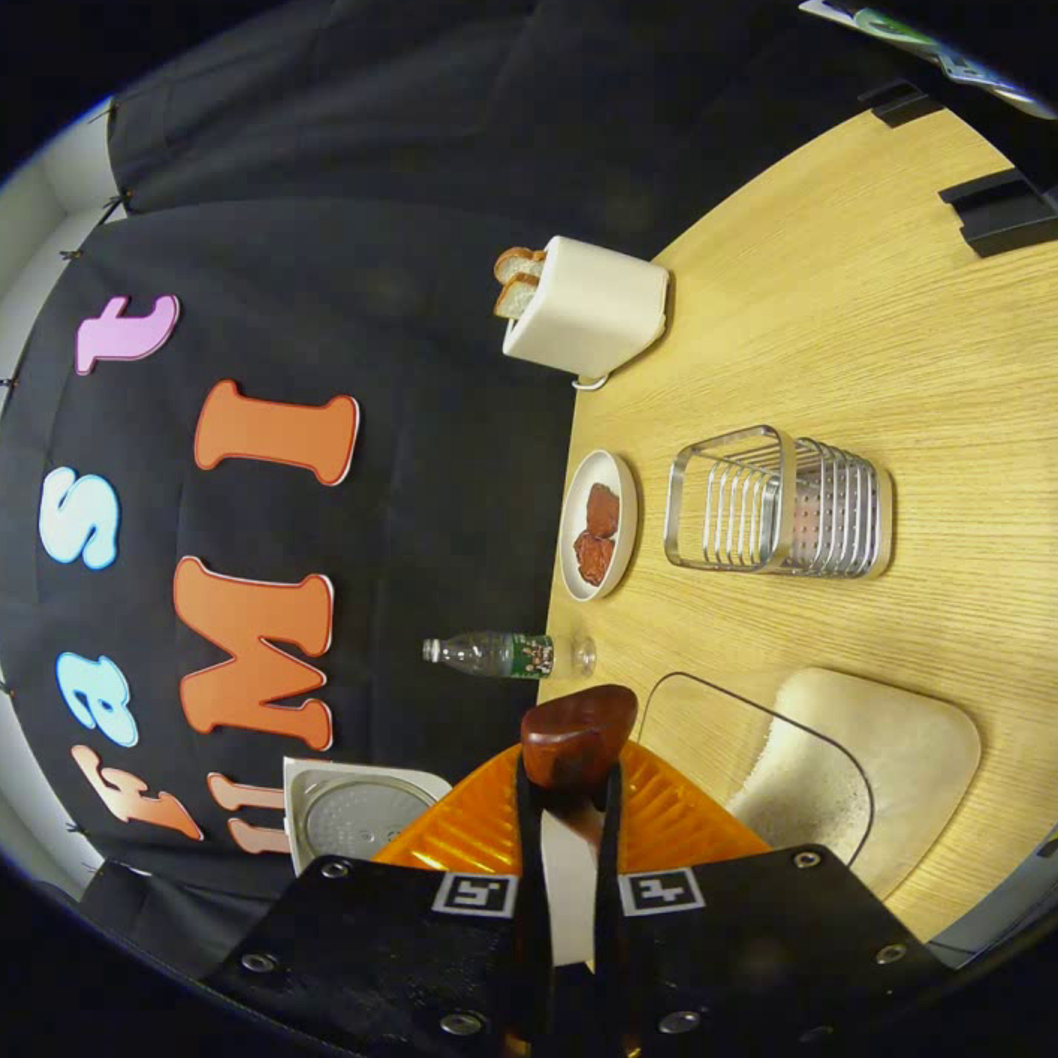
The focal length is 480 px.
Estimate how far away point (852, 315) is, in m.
0.250
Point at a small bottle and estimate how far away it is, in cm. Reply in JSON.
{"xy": [496, 654], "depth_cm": 55.8}
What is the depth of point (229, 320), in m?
0.643
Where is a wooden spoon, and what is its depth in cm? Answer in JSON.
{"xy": [578, 737], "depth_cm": 10.4}
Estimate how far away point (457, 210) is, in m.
0.720
